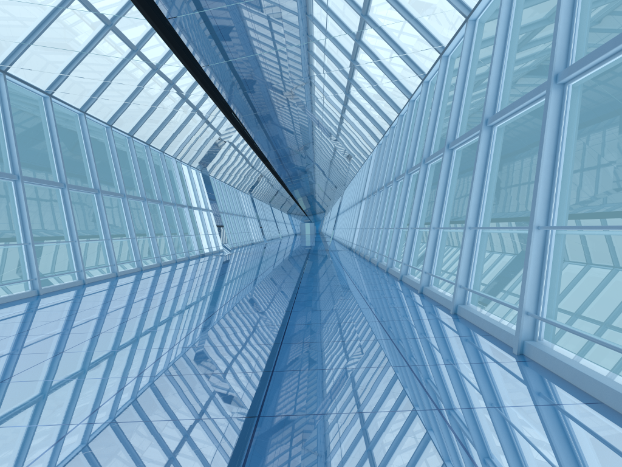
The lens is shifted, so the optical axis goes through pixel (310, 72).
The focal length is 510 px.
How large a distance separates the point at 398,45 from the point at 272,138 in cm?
705

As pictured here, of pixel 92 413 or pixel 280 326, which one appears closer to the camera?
pixel 92 413

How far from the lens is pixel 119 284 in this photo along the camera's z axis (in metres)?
11.3

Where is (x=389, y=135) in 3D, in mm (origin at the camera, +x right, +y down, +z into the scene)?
(2847, 2272, 18616)

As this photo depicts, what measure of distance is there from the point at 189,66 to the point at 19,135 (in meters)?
32.9

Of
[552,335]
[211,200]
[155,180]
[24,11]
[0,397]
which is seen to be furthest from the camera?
[552,335]

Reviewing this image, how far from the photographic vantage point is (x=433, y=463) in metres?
2.24

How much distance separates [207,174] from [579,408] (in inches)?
970

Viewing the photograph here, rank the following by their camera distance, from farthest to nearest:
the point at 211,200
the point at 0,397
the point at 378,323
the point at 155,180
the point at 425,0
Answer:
the point at 211,200
the point at 155,180
the point at 425,0
the point at 378,323
the point at 0,397

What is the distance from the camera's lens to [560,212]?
2889 cm

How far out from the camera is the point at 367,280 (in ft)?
33.1

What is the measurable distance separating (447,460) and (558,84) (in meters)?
3.31

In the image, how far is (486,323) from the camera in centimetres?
494

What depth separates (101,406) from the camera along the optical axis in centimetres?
317

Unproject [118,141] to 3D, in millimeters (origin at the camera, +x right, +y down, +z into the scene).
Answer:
(-13302, 4721, 35584)

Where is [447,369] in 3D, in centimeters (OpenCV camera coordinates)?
(98, 212, 368)

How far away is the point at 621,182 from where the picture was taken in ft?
110

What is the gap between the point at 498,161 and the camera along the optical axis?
2619 cm

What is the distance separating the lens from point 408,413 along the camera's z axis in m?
2.84

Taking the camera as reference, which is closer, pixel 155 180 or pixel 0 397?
pixel 0 397

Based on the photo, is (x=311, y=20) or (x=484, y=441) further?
(x=311, y=20)

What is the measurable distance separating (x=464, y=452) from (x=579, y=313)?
31767mm

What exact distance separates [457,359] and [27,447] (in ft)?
9.54
